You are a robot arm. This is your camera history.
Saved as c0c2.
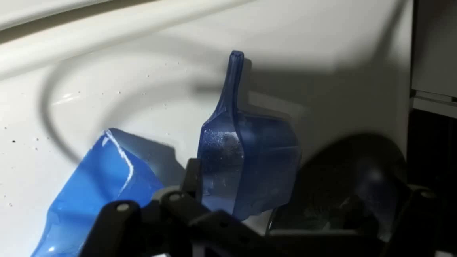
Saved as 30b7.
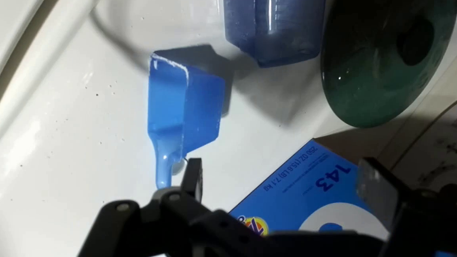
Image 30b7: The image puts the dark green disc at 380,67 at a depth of 36.2cm.
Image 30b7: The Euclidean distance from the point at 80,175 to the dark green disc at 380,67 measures 35.7cm.
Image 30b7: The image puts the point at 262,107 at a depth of 32.9cm.
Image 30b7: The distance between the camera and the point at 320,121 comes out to 38.2cm.
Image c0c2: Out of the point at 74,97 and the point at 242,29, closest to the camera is the point at 74,97.
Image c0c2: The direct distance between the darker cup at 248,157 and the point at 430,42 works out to 156.0cm.
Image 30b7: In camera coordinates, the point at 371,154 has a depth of 46.1cm.
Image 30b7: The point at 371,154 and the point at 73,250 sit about 42.6cm from each other.
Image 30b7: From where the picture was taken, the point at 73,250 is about 28.6cm away.
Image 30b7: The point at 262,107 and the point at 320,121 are 9.9cm apart.
